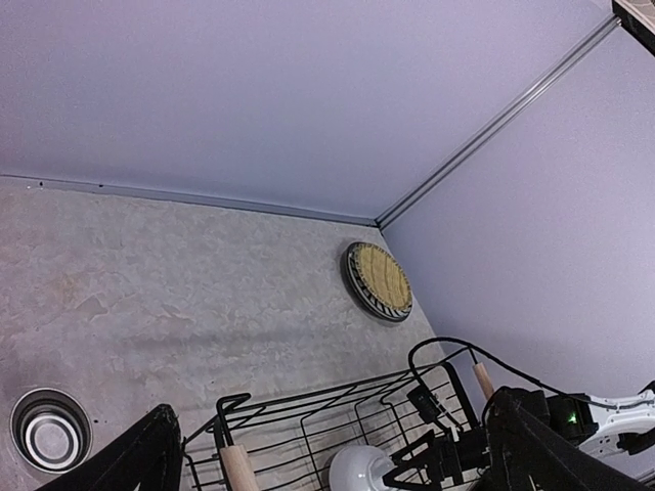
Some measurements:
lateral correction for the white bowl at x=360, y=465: 4 cm to the right.
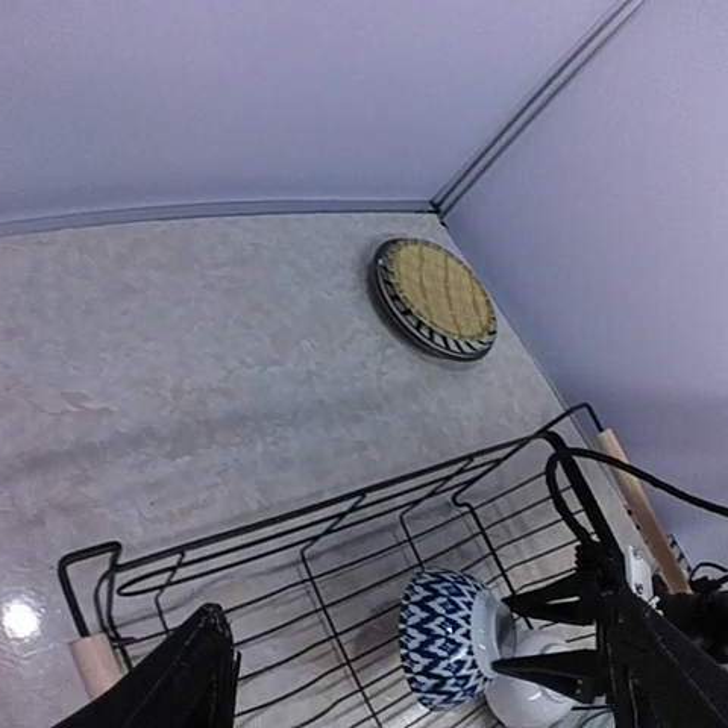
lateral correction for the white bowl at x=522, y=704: 10 cm to the right.
